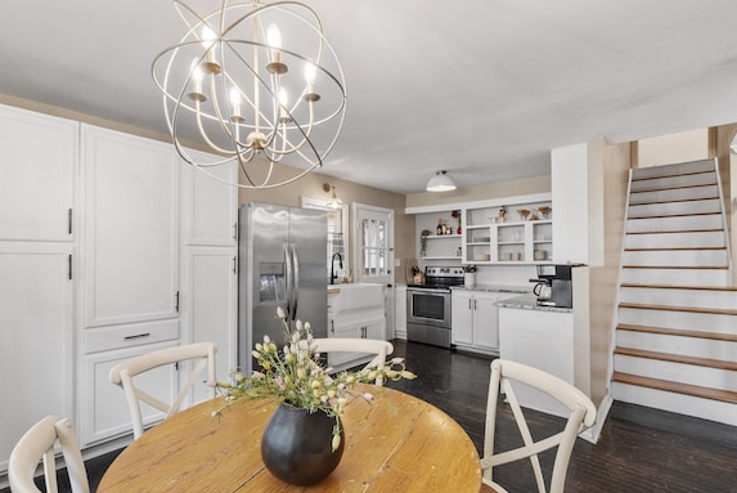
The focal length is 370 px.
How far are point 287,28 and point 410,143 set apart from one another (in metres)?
1.93

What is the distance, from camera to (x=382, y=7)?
5.20 ft

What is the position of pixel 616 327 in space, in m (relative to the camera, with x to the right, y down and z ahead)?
(2.40, 0.79, 3.73)

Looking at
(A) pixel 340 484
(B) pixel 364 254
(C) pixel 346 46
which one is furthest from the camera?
(B) pixel 364 254

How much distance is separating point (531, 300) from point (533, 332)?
0.51 m

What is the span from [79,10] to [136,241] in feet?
4.65

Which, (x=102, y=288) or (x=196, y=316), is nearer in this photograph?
(x=102, y=288)

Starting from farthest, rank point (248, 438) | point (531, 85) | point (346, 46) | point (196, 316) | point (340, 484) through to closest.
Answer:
point (196, 316), point (531, 85), point (346, 46), point (248, 438), point (340, 484)

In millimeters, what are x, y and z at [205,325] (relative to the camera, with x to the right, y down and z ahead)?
(-1283, 614, 2898)

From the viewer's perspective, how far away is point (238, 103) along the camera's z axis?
132 centimetres

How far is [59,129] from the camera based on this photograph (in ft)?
7.23

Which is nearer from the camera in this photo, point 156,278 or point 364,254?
point 156,278

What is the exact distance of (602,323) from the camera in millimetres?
3374

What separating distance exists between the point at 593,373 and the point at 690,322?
1.25 m

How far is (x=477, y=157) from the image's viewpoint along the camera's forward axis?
404 cm

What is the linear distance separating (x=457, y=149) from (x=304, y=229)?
171 centimetres

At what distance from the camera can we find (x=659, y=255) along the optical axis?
13.7 feet

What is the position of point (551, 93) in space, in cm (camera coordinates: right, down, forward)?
(118, -99, 246)

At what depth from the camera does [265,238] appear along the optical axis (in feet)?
11.0

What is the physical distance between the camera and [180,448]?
3.82 ft

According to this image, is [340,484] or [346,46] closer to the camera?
[340,484]

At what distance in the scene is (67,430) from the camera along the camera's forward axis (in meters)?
1.02

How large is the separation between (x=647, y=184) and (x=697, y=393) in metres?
2.91
